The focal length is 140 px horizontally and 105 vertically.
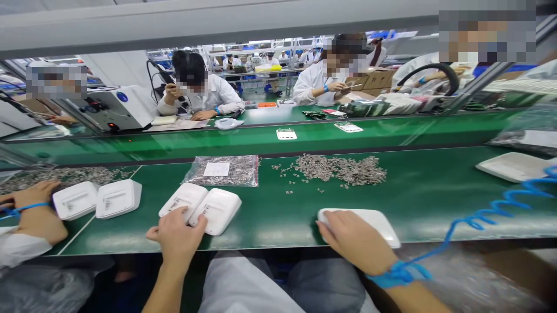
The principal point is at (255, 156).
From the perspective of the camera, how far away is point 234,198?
1.186ft

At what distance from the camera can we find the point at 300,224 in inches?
13.44

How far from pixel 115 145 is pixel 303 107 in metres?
1.385

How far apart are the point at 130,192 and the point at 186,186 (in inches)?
7.05

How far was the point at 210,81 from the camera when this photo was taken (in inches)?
36.35

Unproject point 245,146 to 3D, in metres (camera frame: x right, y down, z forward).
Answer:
(-0.101, -0.139, 1.398)

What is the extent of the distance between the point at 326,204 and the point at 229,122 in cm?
70.9

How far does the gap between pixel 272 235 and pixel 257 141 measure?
116.0 cm

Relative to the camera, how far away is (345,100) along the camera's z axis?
136.1 cm

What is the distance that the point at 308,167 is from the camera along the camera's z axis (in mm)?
485

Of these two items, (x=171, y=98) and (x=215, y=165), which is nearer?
(x=215, y=165)

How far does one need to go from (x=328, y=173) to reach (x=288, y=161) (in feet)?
0.481

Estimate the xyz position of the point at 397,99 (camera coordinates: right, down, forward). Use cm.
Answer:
(85.9, -45.7, 82.0)

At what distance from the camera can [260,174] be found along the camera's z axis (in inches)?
18.80

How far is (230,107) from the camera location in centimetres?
99.6

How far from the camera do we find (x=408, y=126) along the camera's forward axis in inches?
36.09

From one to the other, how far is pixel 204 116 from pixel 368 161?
3.094 ft

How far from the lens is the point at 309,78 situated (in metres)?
0.995

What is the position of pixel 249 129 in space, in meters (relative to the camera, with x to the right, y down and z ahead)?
(-0.052, -0.331, 1.252)
